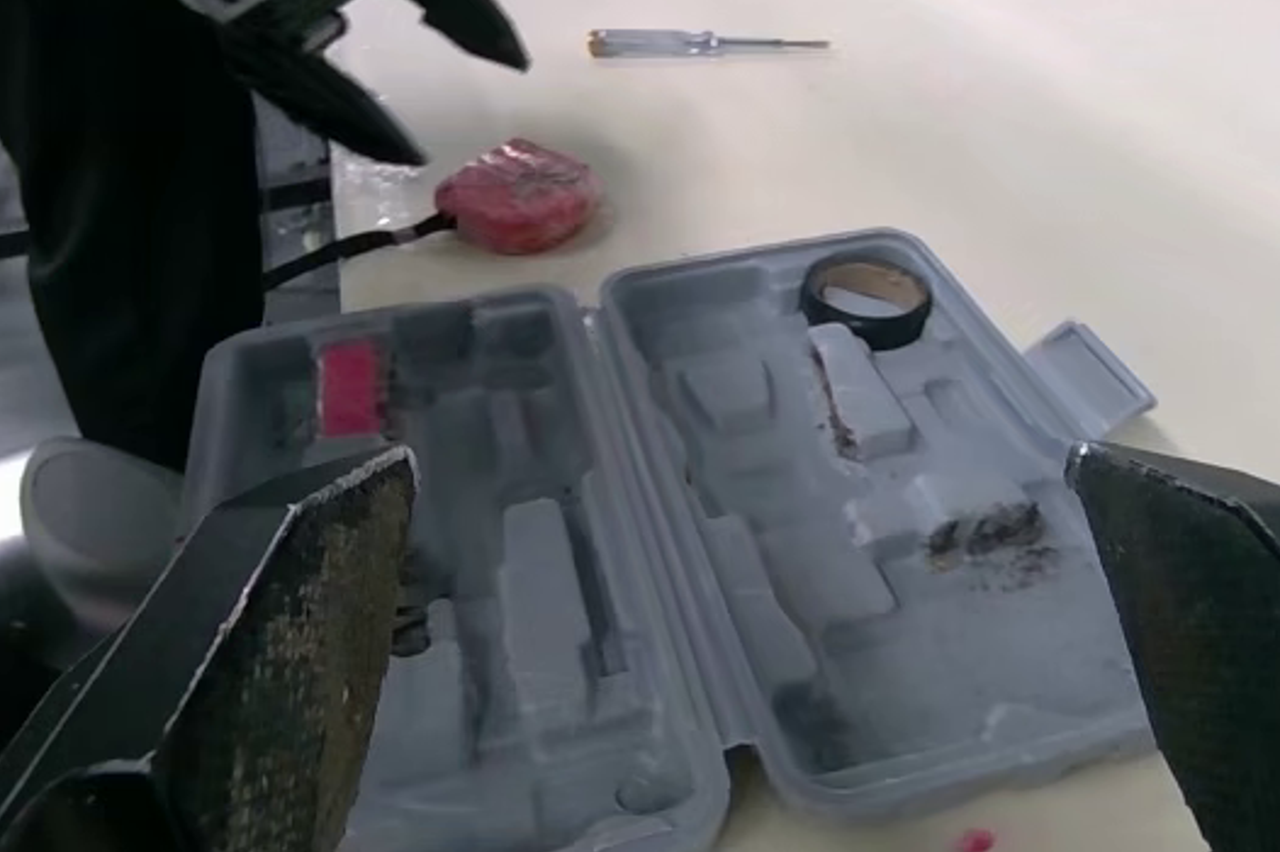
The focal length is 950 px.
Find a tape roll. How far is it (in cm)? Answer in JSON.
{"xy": [865, 295], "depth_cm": 33.0}
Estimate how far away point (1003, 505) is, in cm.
25.7
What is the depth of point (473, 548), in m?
0.258
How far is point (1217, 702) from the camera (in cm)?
7.6
